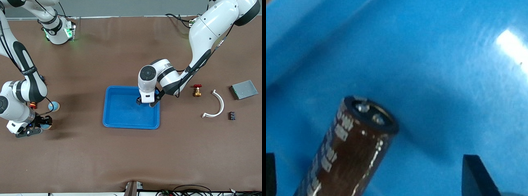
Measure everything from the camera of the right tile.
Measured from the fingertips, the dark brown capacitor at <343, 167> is 3.2 cm away.
